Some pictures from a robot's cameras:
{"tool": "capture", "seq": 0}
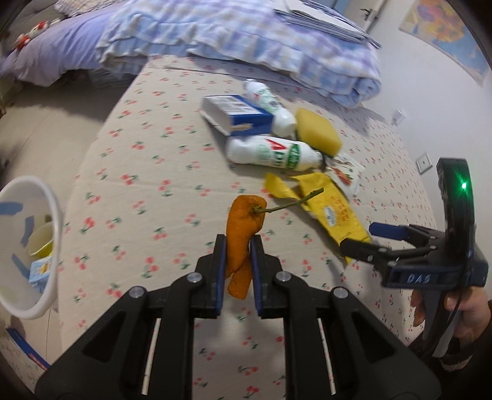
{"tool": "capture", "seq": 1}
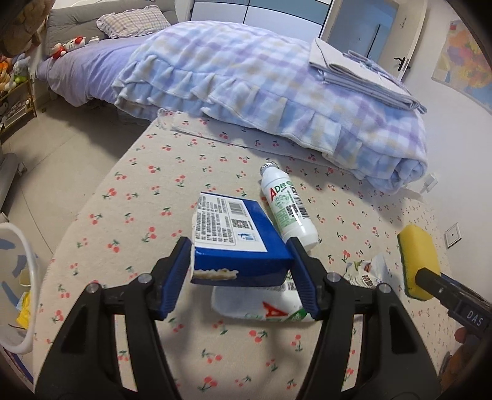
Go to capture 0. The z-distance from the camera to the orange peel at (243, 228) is 11.2 centimetres.
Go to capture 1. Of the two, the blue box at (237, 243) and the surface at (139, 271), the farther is the surface at (139, 271).
